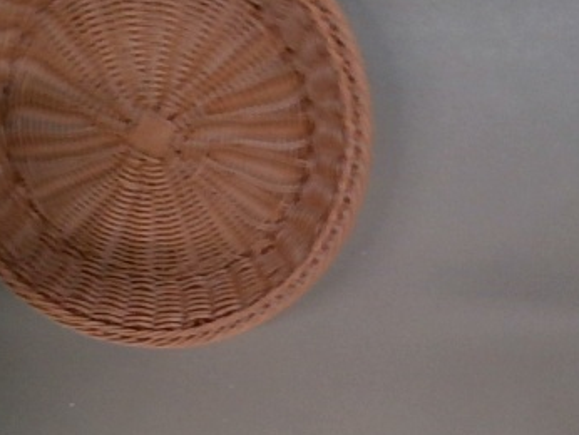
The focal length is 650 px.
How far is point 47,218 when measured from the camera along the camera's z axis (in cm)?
48.1

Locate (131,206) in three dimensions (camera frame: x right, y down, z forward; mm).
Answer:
(-118, -8, 479)

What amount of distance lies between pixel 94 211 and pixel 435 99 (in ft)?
0.852

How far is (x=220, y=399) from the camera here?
21.28 inches

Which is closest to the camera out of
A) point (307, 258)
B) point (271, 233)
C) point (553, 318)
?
point (307, 258)

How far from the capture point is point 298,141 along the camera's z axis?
0.467 meters

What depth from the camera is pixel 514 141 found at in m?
0.488

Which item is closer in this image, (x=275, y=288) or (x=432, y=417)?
(x=275, y=288)

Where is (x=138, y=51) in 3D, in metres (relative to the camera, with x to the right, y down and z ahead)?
(-0.104, -0.112, 0.449)

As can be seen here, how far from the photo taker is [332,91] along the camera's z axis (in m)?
0.430

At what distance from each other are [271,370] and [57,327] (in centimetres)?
18.2

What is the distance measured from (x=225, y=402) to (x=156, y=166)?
0.695ft

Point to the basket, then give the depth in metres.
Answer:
[149,114], 0.460 metres

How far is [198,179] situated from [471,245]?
21.3cm

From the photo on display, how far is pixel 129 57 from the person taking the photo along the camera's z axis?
0.450 metres

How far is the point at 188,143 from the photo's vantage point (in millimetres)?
467

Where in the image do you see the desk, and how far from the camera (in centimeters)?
(504,214), 50.2 centimeters

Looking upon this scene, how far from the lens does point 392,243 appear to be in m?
0.506

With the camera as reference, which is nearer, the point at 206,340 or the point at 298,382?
the point at 206,340
